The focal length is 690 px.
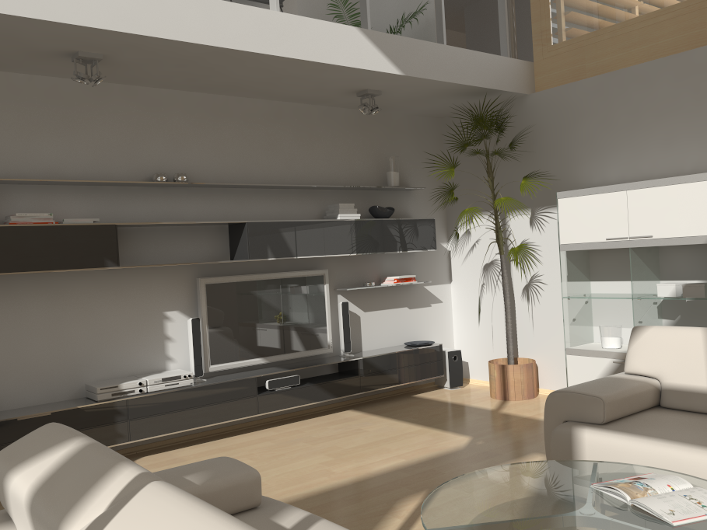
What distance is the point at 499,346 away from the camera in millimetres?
6625

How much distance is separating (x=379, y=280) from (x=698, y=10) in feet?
11.0

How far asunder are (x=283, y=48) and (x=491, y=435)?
10.0 ft

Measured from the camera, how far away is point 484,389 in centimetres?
658

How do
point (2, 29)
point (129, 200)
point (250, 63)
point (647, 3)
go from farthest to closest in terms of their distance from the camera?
point (647, 3) > point (129, 200) > point (250, 63) > point (2, 29)

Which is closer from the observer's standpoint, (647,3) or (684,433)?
(684,433)

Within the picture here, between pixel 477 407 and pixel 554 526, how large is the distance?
3510 mm

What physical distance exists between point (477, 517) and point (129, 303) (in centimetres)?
335

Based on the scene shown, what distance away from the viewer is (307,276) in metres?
5.90

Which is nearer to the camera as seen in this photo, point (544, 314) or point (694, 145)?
point (694, 145)

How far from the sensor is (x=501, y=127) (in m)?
5.96

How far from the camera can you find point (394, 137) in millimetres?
6673

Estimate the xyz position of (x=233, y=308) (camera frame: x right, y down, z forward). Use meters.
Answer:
(-0.95, 0.35, 5.45)

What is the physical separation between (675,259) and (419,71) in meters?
2.42

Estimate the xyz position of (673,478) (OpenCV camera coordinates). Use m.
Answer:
(1.23, 0.82, 2.67)

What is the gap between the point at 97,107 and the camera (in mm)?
4931

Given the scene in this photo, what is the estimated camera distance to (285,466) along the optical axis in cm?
447

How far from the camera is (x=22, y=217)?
4.36 m

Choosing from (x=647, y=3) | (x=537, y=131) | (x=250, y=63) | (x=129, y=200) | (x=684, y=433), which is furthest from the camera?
(x=537, y=131)

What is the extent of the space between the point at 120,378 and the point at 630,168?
4.21 m

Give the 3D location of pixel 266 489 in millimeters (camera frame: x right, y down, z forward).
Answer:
(-512, 1318, 4049)

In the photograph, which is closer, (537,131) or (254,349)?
(254,349)

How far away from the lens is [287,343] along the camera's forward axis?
226 inches
